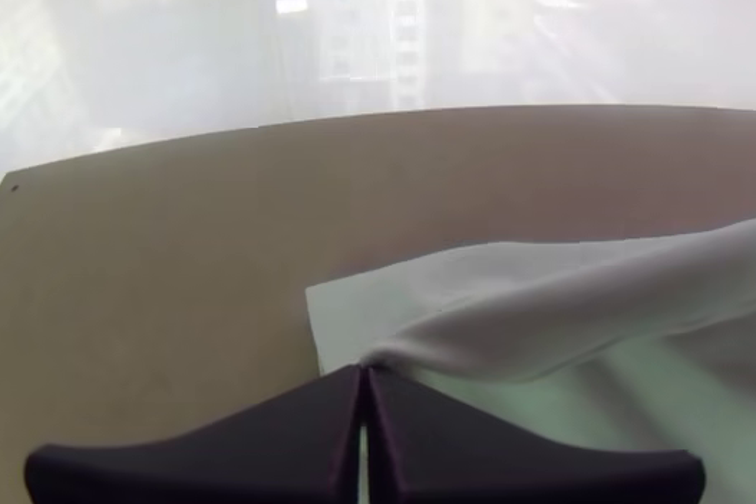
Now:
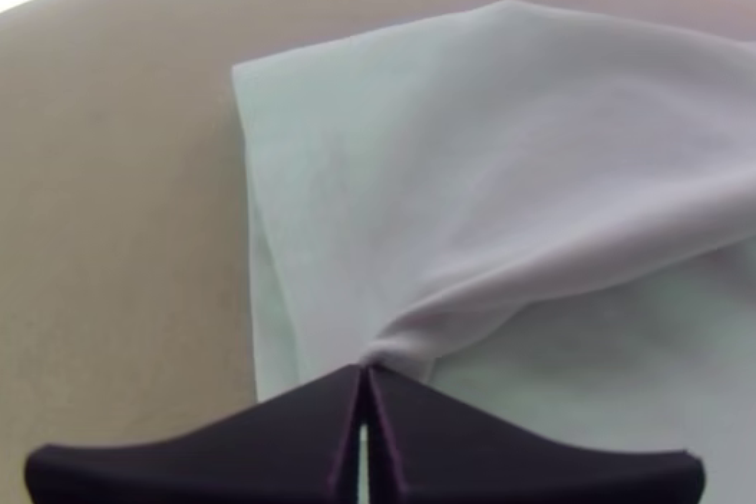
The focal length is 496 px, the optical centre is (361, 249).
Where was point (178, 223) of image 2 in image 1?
out of view
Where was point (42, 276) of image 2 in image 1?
out of view
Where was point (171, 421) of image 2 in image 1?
out of view
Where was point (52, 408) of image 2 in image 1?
out of view
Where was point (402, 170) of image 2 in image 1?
out of view
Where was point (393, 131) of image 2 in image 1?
hidden
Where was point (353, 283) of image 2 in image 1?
out of view
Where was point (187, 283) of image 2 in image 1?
out of view
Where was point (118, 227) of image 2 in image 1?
out of view
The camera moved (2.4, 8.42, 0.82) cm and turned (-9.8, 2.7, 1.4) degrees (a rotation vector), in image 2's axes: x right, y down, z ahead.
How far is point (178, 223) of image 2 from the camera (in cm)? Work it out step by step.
Match in image 1: out of view, so can't triangulate
Depth ≈ 16.3 cm
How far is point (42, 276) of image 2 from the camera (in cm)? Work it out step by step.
Match in image 1: out of view, so can't triangulate
Depth ≈ 15.3 cm
